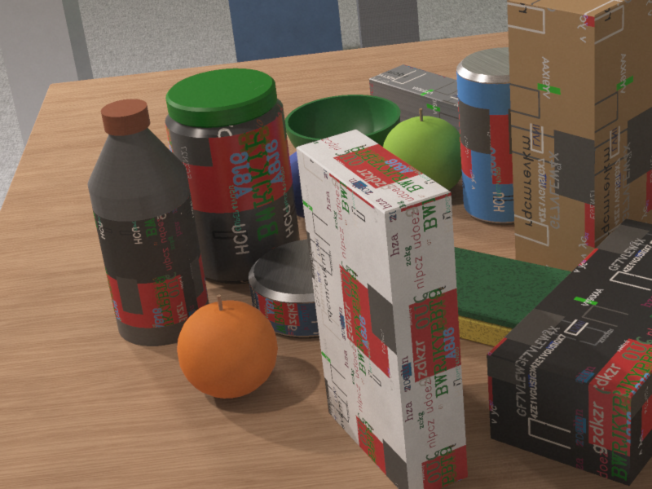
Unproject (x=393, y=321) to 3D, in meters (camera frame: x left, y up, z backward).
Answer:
(-0.034, -0.039, -0.632)

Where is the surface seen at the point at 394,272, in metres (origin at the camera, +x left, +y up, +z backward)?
(-0.034, -0.014, -0.618)

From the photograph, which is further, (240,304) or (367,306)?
(240,304)

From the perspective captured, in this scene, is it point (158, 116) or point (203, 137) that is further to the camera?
point (158, 116)

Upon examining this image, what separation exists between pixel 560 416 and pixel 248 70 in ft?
1.19

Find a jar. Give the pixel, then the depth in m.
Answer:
(234, 167), 0.867 m

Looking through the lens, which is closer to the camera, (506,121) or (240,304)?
(240,304)

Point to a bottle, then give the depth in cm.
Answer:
(146, 229), 81.2 cm

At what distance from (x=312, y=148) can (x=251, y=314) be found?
142 millimetres

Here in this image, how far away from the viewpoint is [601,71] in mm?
783

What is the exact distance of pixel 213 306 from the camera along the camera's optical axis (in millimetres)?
781

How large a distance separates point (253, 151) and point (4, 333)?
220 millimetres

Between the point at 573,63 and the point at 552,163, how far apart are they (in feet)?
0.25

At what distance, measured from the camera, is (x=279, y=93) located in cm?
124.8

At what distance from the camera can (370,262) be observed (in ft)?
2.08

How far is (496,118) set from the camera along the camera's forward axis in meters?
0.91

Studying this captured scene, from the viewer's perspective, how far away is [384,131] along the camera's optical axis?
104.2 cm

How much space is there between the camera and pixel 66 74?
82.64 inches

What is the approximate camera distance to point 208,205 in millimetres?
884
